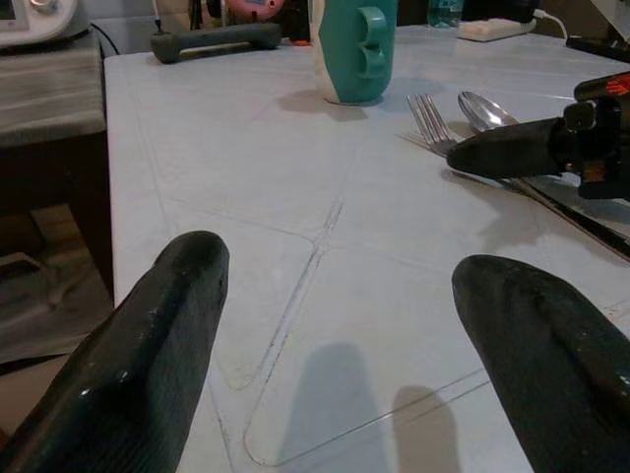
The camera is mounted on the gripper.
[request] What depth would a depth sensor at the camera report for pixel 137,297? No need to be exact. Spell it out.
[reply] Seven centimetres
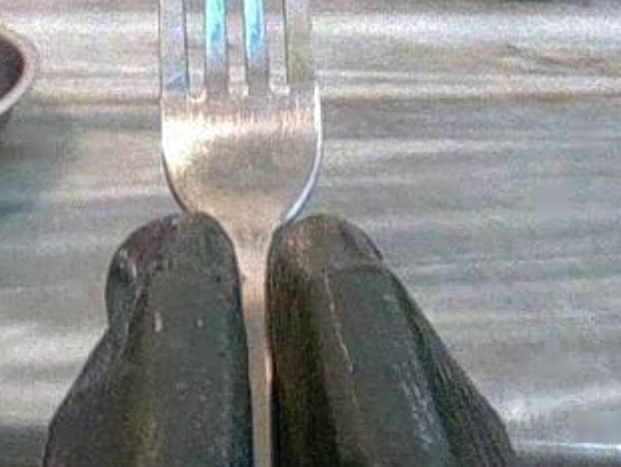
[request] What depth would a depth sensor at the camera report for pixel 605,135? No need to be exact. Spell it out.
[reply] Thirty-six centimetres
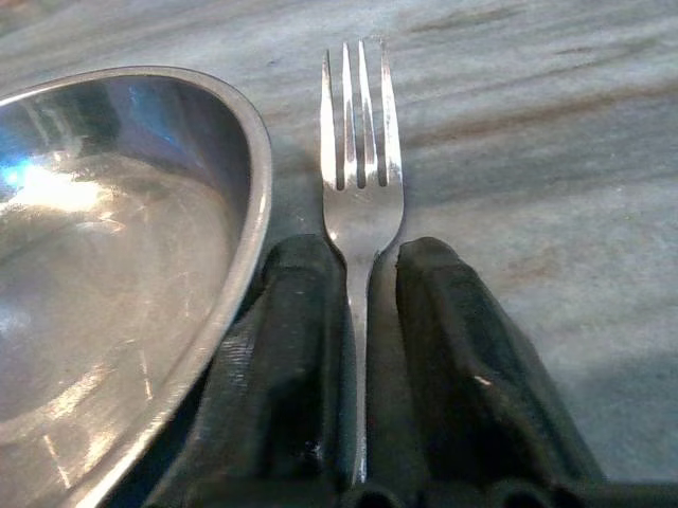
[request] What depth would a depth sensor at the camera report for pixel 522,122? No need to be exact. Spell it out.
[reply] Thirteen centimetres
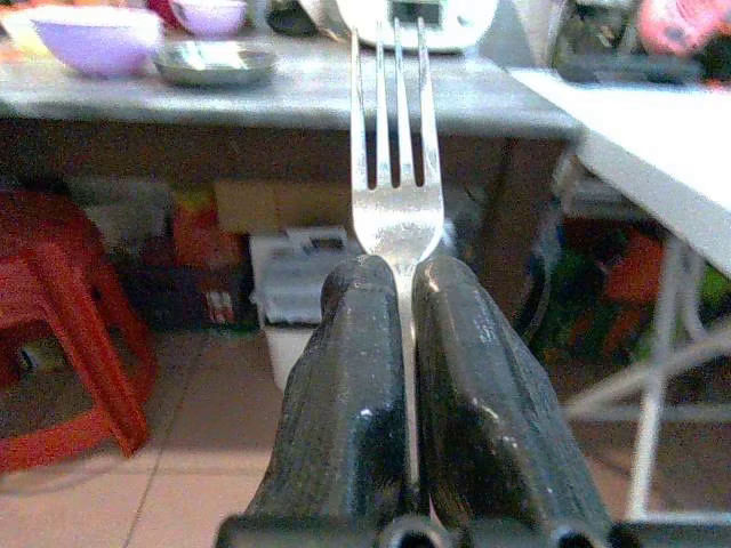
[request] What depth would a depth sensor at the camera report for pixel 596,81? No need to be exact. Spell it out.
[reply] Sixty-eight centimetres
